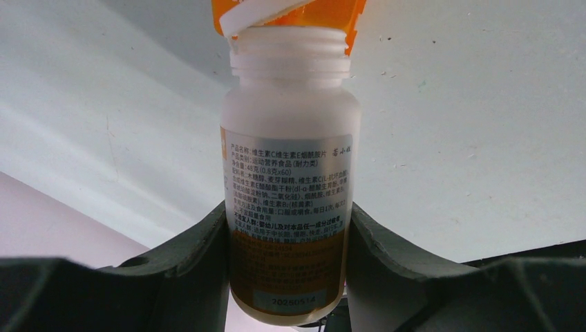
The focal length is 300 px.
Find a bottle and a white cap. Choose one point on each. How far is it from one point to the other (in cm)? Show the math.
Bottle: pixel (289, 129), depth ≈ 8.7 cm
White cap: pixel (251, 13), depth ≈ 8.4 cm
Difference in the image plane ≈ 3.4 cm
Depth difference = 8.7 - 8.4 = 0.3 cm
Distance = √(difference in the image plane² + depth difference²) = √(3.4² + 0.3²) = 3.4 cm
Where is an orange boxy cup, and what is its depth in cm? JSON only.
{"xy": [334, 14], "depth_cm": 9.1}
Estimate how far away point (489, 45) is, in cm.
11.6
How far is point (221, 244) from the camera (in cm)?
9.2
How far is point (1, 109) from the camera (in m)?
0.320
